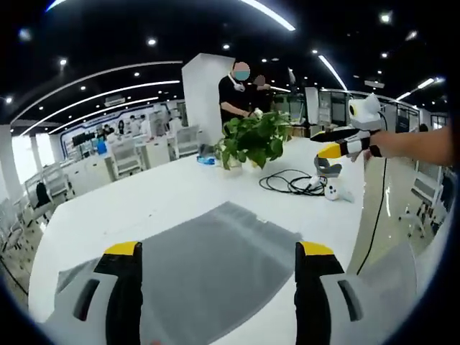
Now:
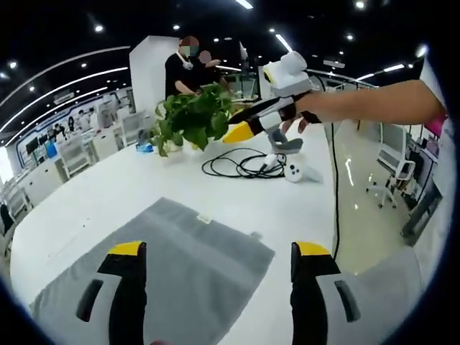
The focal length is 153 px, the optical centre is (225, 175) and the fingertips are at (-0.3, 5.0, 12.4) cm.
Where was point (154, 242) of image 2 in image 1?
[218, 233]
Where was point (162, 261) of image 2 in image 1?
[224, 247]
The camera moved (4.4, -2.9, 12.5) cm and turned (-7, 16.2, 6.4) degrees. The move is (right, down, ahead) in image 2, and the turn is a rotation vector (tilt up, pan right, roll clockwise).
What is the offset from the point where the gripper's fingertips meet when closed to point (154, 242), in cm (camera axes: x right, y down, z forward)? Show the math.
Match in image 1: (218, 233)
Lens distortion: too large to triangulate
Depth: about 29.0 cm
Right of the camera: about -15.8 cm
Down from the camera: about 14.9 cm
From the fingertips = (right, down, depth) - fingertips = (-15.8, 14.9, 29.0) - (-0.3, 5.0, 12.4) = (-15.5, 9.9, 16.6) cm
If I closed now, would that point be between the fingertips? no
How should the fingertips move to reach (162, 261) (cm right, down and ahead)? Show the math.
Match in image 1: (224, 247)
Lens distortion: too large to triangulate
Depth: about 25.0 cm
Right of the camera: about -12.6 cm
Down from the camera: about 17.0 cm
From the fingertips = (right, down, depth) - fingertips = (-12.6, 17.0, 25.0) - (-0.3, 5.0, 12.4) = (-12.3, 12.0, 12.6) cm
If I closed now, would that point be between the fingertips? no
